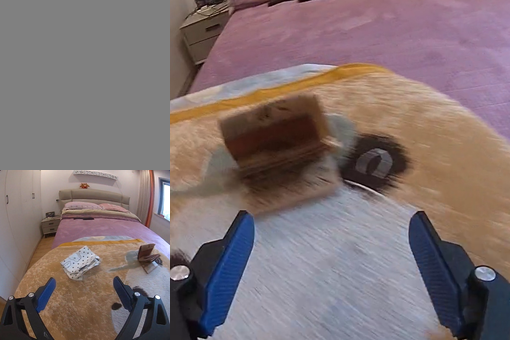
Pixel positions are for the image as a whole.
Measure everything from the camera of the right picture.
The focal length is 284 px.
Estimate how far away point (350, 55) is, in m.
0.728
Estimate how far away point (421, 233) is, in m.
0.099
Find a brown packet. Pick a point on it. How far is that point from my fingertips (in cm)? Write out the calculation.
Where the fingertips would meet: pixel (336, 226), depth ≈ 12.9 cm
Brown packet: pixel (282, 148), depth ≈ 21.2 cm
Ahead = object depth - fingertip depth = 21.2 - 12.9 = 8.3 cm
Right of the fingertips ≈ -4.0 cm
Down from the fingertips ≈ -3.7 cm
Straight-line distance = √(ahead² + right² + down²) = √(8.3² + (-4.0)² + (-3.7)²) = 9.9 cm
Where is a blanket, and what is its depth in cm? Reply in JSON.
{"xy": [336, 310], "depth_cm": 15.0}
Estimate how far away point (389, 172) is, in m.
0.205
